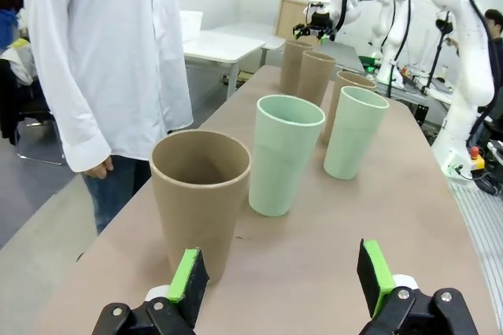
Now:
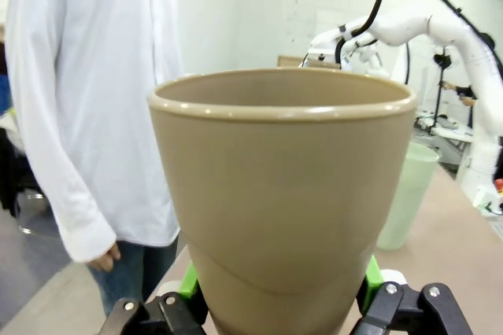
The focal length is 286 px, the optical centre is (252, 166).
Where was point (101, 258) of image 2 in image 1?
[96, 168]
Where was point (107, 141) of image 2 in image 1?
[109, 71]
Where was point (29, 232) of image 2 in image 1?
[26, 159]
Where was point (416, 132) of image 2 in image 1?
[410, 89]
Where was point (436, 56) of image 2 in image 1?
[438, 21]
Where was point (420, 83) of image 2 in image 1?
[423, 42]
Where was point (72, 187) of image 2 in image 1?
[78, 108]
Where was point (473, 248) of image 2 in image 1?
[418, 197]
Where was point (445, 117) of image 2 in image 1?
[443, 81]
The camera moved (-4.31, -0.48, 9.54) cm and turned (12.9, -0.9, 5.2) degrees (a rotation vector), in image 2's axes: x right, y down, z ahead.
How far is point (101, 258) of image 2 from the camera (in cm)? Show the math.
Same point in image 1: (96, 168)
Lens distortion: too large to triangulate
Depth ≈ 46.3 cm
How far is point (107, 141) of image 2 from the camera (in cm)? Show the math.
Same point in image 1: (109, 71)
Lens distortion: too large to triangulate
Depth ≈ 46.5 cm
